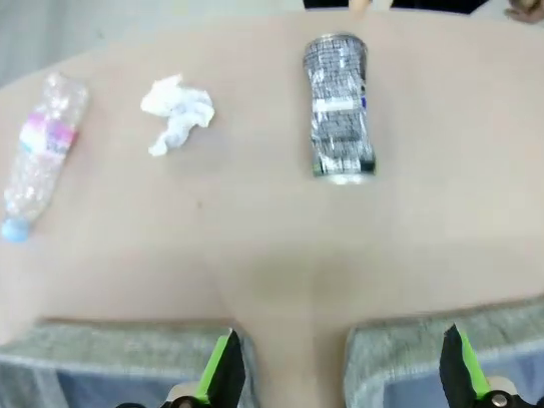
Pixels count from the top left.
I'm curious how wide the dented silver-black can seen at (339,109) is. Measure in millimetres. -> Approximately 40 mm.
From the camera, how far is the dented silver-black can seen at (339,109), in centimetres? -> Approximately 25.5 cm.
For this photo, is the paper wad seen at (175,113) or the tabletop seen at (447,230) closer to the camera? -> The paper wad.
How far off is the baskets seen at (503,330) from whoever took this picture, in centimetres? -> Approximately 27.3 cm.
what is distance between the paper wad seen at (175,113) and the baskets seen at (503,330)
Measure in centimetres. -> Approximately 32.1 cm.
